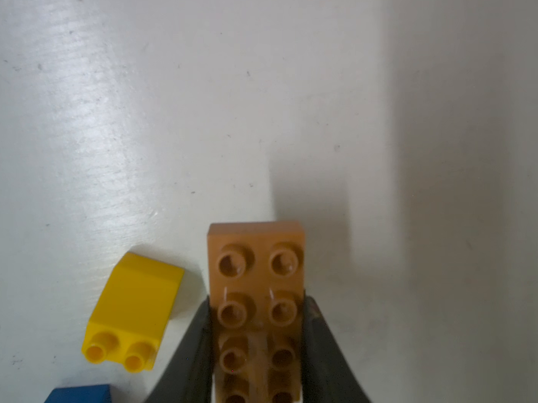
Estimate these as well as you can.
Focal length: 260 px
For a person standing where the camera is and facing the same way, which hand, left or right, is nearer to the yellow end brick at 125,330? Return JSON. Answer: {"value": "left"}
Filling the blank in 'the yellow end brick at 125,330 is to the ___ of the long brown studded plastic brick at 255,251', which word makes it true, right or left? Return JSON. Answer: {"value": "left"}
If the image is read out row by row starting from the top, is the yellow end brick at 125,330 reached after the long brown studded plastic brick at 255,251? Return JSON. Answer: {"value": "yes"}
